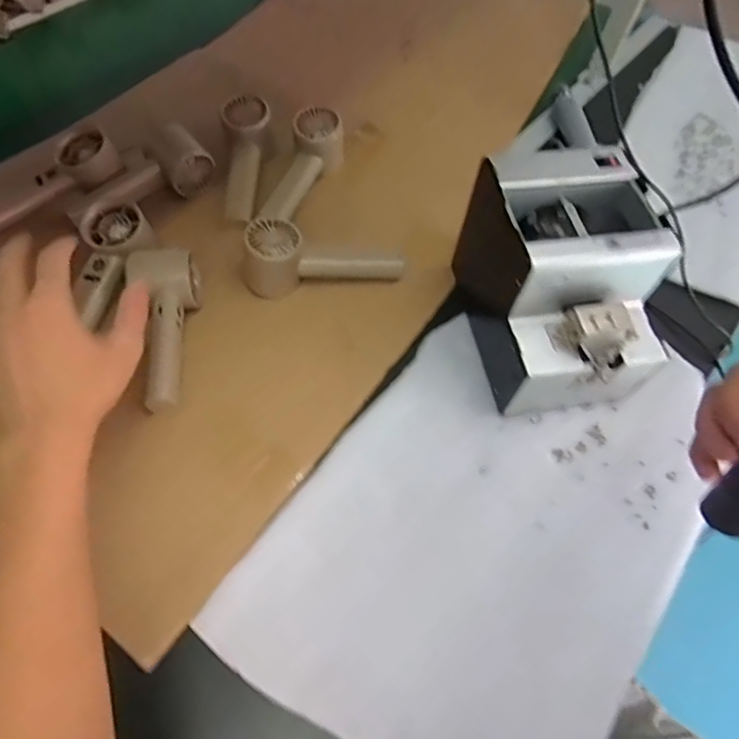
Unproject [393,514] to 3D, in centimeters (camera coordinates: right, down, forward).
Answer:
(2.0, 12.3, 42.9)

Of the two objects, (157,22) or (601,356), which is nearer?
(601,356)

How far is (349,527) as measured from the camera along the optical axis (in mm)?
422

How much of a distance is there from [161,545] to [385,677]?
0.201m

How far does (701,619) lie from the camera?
45.0 cm

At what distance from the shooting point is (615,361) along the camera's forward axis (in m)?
0.419

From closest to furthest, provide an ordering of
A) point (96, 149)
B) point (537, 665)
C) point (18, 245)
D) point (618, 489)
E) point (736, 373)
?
point (736, 373), point (18, 245), point (537, 665), point (618, 489), point (96, 149)

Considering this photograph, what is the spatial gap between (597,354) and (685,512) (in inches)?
6.25

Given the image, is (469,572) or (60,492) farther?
(469,572)

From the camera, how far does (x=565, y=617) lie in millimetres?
405

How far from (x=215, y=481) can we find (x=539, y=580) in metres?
0.282

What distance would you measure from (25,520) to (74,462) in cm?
4.1

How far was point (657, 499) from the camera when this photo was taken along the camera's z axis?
44.1 centimetres

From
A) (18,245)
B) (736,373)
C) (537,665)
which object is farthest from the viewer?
(537,665)

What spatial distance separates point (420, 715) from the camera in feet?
1.205

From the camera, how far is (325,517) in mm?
422

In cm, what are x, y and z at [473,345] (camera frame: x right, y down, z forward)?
(10.2, -2.4, 50.2)

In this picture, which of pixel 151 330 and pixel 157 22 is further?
pixel 157 22

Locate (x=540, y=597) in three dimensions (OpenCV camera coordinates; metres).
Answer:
(0.138, 0.184, 0.409)

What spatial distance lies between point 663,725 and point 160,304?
61.5 centimetres

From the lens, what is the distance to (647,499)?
0.439 m

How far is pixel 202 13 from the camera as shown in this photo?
1.060 metres

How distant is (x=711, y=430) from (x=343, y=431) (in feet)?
0.897
